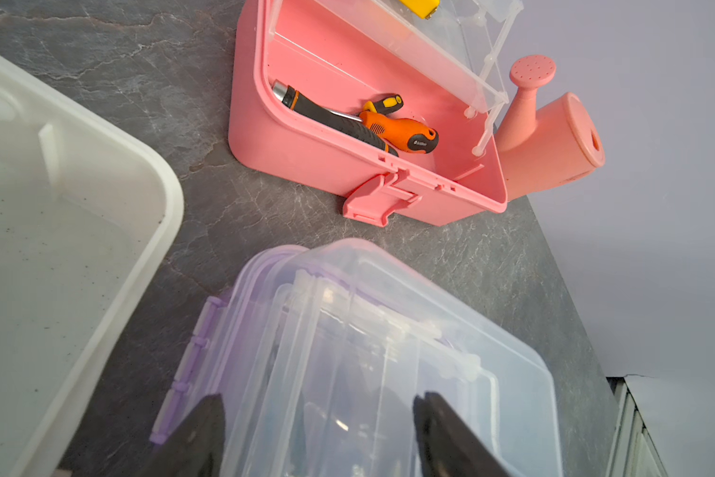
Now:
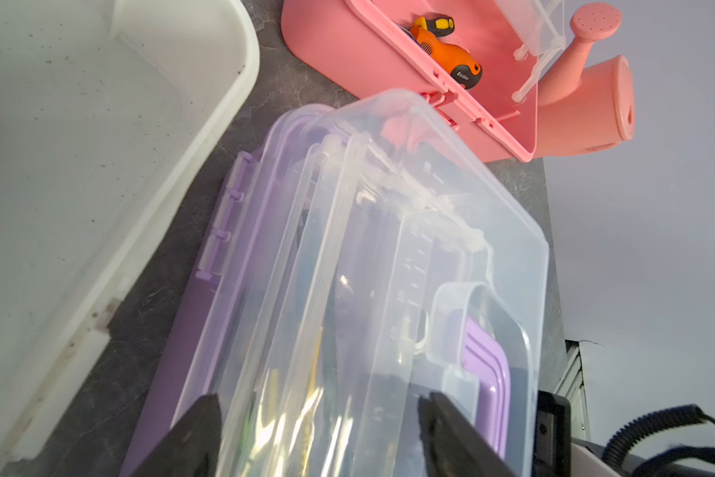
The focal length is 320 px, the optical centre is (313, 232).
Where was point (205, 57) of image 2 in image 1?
[138, 205]
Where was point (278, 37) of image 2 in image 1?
[228, 154]
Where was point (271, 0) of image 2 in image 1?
[217, 123]
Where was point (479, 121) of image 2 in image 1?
[439, 188]
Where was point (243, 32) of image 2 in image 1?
[162, 183]
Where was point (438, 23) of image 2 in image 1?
[386, 102]
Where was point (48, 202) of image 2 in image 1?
out of view
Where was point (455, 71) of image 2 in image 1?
[411, 141]
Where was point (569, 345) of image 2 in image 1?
[613, 383]
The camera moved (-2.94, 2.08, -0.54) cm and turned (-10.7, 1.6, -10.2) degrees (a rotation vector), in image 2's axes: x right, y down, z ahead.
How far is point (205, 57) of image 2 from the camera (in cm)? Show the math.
Match in image 1: (138, 205)
Lens distortion: small, but non-square pixels can throw off triangulation
Depth by eye ≈ 14.2 cm
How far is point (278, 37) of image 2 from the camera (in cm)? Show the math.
Match in image 1: (228, 154)
Lens distortion: small, but non-square pixels can throw off triangulation
Depth by eye ≈ 22.0 cm
